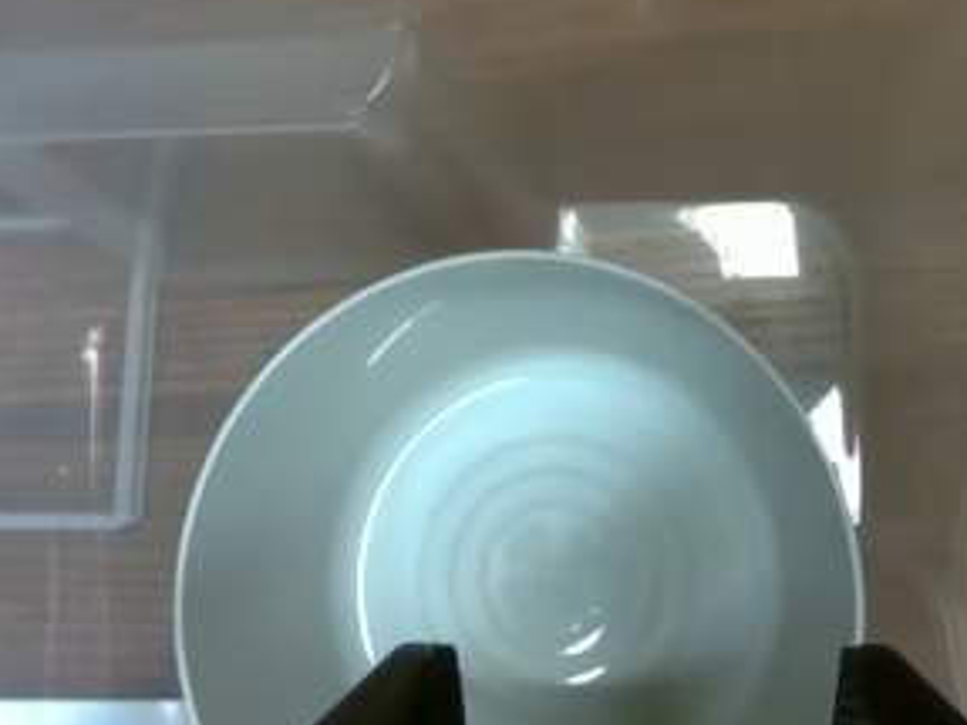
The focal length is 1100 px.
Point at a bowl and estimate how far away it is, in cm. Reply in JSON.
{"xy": [520, 480], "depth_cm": 22.3}
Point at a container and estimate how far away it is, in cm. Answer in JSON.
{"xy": [25, 106], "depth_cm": 17.9}
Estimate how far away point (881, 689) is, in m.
0.08
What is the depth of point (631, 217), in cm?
25.4
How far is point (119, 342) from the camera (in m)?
0.27
